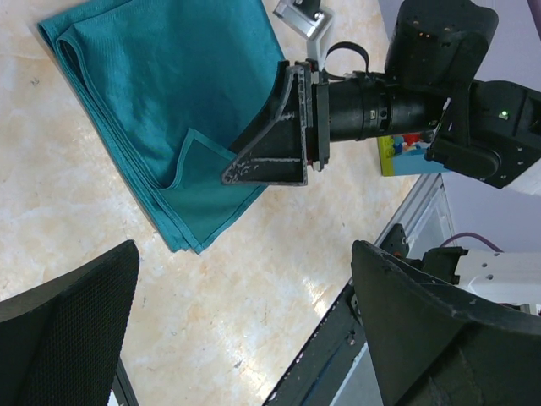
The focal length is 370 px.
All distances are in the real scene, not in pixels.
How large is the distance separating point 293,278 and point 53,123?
34.2cm

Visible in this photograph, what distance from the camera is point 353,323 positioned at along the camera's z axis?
59.9cm

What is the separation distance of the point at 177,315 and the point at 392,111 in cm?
28.6

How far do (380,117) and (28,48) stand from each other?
0.966ft

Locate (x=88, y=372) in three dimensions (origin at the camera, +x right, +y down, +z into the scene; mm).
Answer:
(-51, 47, 98)

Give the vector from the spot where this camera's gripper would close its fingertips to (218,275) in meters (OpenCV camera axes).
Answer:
(-0.048, 0.061, 0.257)

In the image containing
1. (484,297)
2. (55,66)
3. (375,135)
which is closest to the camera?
(55,66)

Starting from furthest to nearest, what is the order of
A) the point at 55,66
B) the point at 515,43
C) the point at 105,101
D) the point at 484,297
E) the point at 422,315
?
the point at 515,43 → the point at 484,297 → the point at 105,101 → the point at 55,66 → the point at 422,315

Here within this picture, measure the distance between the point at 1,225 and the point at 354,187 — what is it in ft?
1.565

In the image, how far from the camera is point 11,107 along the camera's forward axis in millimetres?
258

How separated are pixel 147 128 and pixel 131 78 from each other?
47 mm

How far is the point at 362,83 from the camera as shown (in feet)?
1.087

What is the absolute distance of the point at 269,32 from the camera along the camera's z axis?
17.53 inches

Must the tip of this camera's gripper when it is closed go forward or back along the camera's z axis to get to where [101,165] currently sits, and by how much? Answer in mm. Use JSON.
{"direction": "forward", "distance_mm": 159}

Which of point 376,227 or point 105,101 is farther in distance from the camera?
point 376,227

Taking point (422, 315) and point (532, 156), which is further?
point (532, 156)

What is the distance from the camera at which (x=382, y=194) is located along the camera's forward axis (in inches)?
25.89

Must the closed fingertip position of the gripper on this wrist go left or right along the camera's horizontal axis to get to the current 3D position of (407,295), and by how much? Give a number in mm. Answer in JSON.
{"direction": "right", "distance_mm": 47}

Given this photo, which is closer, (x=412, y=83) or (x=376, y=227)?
(x=412, y=83)

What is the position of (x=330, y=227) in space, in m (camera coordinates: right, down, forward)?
(0.087, 0.036, 0.552)

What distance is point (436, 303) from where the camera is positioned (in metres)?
0.088

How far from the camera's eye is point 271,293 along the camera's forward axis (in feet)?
1.539

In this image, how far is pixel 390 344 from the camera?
0.365 ft

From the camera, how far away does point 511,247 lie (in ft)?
2.748

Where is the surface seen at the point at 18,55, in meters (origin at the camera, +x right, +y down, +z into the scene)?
(-0.190, -0.111, 0.260)

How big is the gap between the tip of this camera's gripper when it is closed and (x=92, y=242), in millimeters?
213

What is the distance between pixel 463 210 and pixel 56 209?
837 mm
